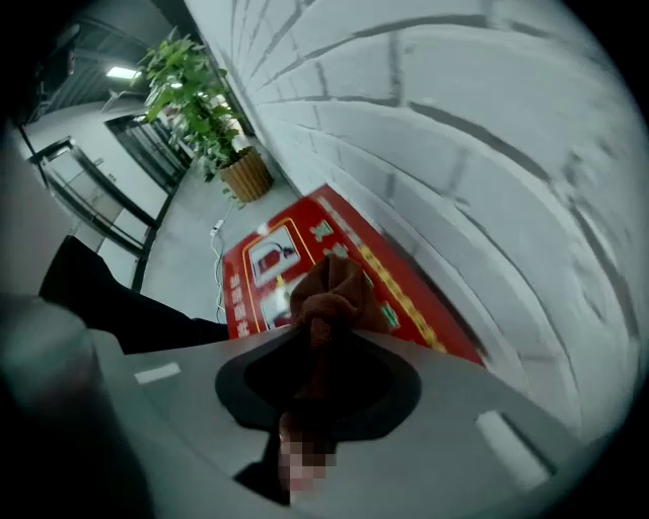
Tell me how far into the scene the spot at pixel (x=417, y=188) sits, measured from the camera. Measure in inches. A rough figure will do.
5 in
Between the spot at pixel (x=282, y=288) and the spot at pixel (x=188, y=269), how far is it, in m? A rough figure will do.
1.48 m
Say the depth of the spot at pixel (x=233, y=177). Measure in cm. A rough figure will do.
98 cm
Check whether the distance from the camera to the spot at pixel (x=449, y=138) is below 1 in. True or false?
false
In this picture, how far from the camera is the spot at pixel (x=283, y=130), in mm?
421 mm
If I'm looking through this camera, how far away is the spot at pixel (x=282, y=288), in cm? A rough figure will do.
14 cm
